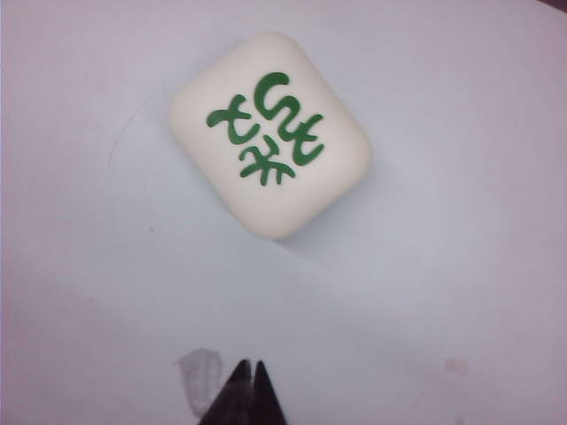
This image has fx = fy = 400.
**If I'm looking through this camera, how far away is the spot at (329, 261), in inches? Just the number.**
10.6

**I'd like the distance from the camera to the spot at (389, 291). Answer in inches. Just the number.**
10.6

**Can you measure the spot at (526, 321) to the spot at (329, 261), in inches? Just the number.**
5.4

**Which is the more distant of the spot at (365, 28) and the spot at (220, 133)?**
spot at (365, 28)

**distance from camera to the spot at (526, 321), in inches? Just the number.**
10.6

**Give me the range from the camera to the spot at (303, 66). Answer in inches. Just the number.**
8.5

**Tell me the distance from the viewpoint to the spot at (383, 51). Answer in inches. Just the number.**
10.7

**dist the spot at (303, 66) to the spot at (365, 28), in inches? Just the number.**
3.4

